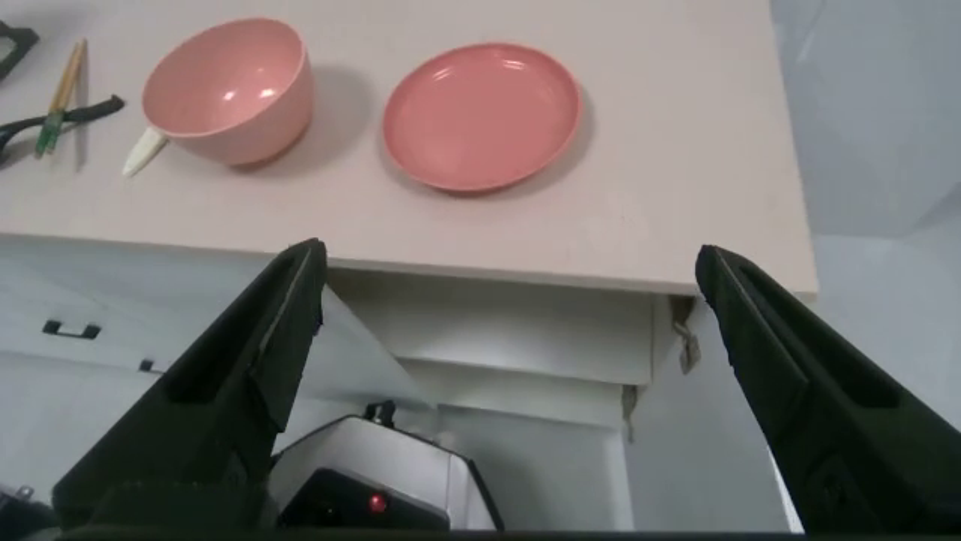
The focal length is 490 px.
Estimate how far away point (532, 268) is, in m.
0.367
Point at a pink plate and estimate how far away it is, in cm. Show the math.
Location: (481, 116)
Edge pixels: (382, 128), (582, 108)
Apparent size = √((582 - 382)² + (128 - 108)²) = 201 px
True size ≈ 17.4 cm
Distance from the camera = focal length × true size / apparent size = 490 × 17.4 / 201 = 42.4 cm
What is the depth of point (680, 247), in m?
0.353
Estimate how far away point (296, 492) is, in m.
0.979
